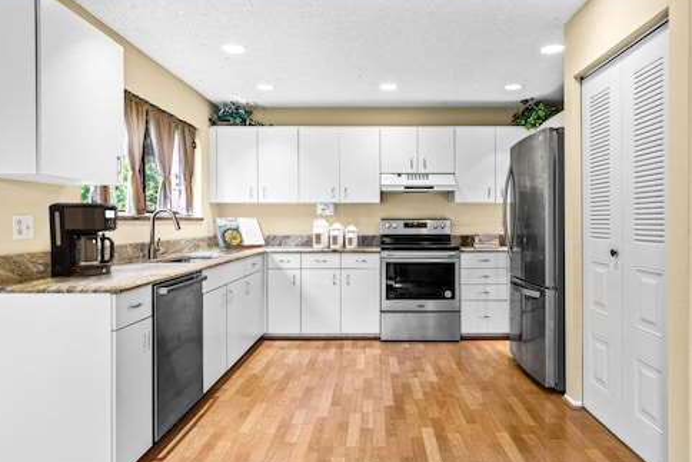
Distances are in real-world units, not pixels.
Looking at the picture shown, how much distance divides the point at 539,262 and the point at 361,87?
234 centimetres

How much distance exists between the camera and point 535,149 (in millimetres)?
3544

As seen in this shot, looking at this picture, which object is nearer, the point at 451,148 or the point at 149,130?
the point at 149,130

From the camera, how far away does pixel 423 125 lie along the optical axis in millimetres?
5524

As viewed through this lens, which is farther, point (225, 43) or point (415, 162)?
point (415, 162)

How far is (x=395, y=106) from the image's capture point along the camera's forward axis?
5447 mm

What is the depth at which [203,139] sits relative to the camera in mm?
5181

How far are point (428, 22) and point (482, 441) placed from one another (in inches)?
99.1

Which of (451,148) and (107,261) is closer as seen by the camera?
(107,261)

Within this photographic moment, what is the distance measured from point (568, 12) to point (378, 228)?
3097 mm

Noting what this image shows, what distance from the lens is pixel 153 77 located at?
401 centimetres

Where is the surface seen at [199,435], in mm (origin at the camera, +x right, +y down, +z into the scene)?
(-811, 1133, 2779)

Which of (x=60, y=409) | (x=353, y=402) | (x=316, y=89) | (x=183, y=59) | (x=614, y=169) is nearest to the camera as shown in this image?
(x=60, y=409)

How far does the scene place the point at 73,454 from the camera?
2149 mm

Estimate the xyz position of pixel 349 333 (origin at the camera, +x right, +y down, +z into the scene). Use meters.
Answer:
(0.04, 1.04, 5.04)

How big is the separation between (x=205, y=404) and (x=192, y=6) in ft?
8.15

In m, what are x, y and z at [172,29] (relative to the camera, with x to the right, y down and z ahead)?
(-1.15, -1.34, 3.29)

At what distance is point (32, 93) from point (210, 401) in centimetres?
213

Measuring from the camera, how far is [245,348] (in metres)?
4.33

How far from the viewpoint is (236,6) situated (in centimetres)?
293

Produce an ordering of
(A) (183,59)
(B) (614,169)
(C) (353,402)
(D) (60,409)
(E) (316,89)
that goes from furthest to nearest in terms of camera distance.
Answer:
(E) (316,89) → (A) (183,59) → (C) (353,402) → (B) (614,169) → (D) (60,409)

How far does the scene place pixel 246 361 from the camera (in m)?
4.32

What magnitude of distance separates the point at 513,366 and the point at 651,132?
234cm
